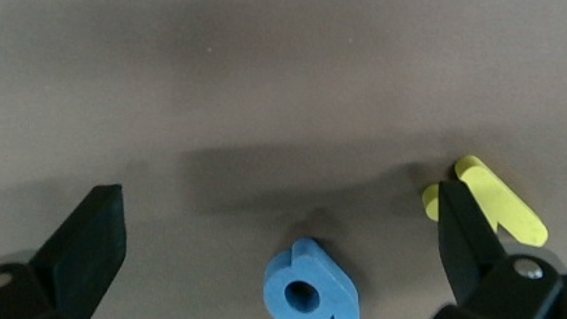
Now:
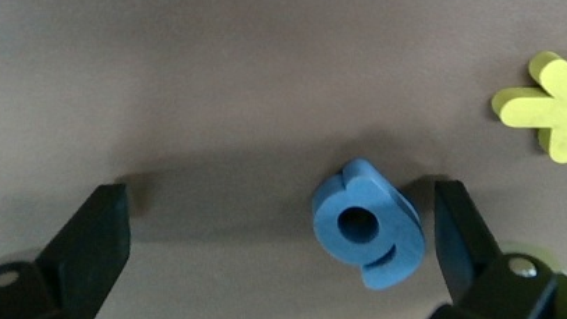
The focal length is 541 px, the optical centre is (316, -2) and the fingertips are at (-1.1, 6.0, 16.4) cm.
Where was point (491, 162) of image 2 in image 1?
[415, 249]
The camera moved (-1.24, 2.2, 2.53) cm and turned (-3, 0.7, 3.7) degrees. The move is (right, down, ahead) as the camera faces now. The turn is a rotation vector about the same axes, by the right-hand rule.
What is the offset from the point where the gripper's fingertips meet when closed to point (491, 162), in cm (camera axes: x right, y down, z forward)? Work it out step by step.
Same point in image 1: (415, 249)
Lens distortion: small
Without the rotation = (415, 249) rotated by (3, -0.7, -3.7) degrees = (421, 208)
Parallax in x = 421 - 491 = -70 px
Pixels from centre = 421 - 316 = 105 px
Depth = (focal length * move right - pixels from centre * move ahead) / parallax = (541 * (-1.24) - 105 * 2.53) / (-70) = (-670.84 - 265.65) / (-70) = -936.49 / (-70) = 13.4 cm
Right of the camera = (x - centre x) * depth / focal length = (491 - 316) * 13.4 / 541 = 4.3 cm
Down from the camera = (y - centre y) * depth / focal length = (162 - (-2)) * 13.4 / 541 = 4.1 cm
From the fingertips = (right, down, depth) - fingertips = (4.3, 4.1, 13.4) - (-1.1, 6.0, 16.4) = (5.4, -1.9, -3.0) cm
Between the fingers? no
